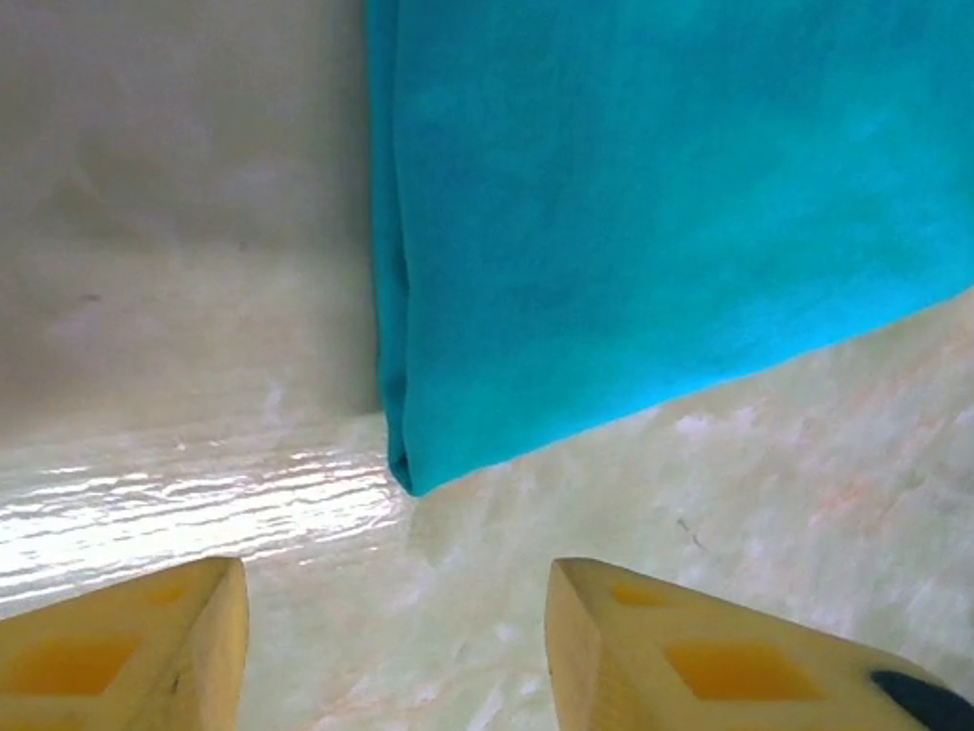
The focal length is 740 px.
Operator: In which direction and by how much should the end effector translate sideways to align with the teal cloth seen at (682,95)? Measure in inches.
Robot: Right: 1.9 in
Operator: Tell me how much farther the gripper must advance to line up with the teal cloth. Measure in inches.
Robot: Approximately 2.5 in
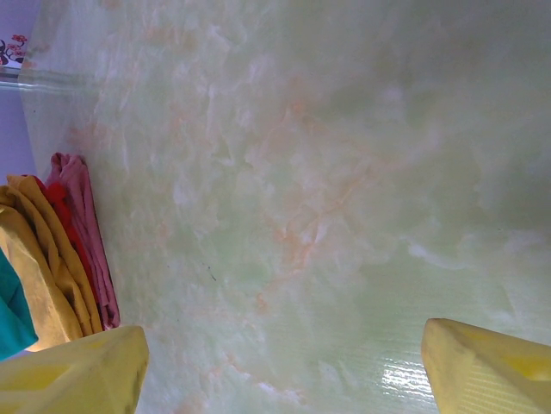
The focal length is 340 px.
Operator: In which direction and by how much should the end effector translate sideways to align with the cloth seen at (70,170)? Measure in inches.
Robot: Left: 9.4 in
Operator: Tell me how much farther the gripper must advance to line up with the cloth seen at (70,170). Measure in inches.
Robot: Approximately 11.5 in
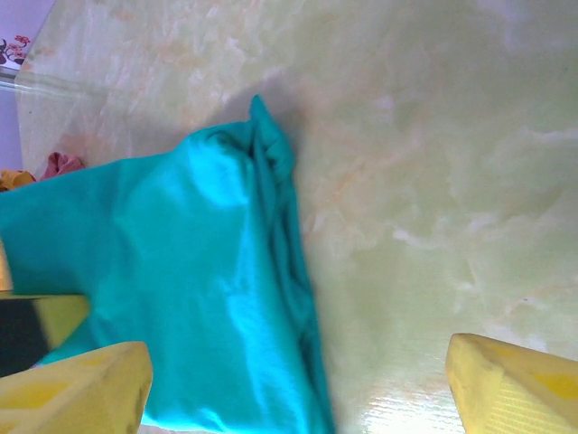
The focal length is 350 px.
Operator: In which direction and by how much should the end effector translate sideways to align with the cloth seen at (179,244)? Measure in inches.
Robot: Left: 2.8 in
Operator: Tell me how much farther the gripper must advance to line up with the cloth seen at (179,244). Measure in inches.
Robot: Approximately 4.8 in
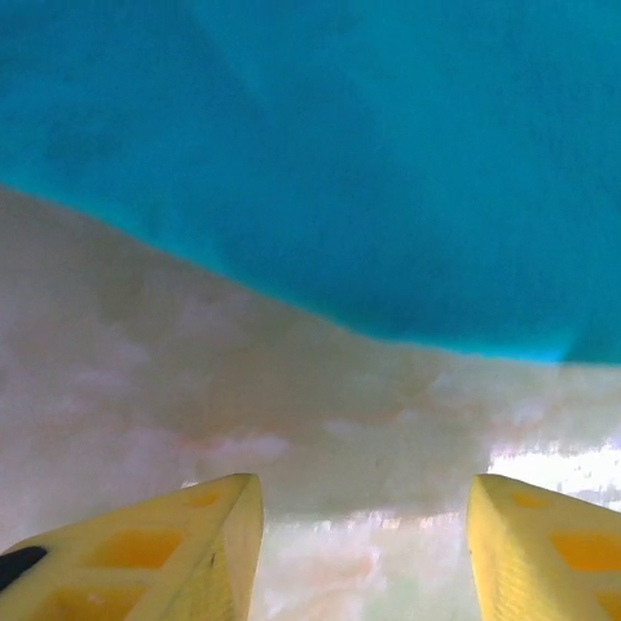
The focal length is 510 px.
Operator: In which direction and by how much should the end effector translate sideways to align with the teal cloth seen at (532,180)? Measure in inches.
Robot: Right: 1.3 in
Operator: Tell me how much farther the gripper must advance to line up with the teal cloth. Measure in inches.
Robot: Approximately 1.4 in
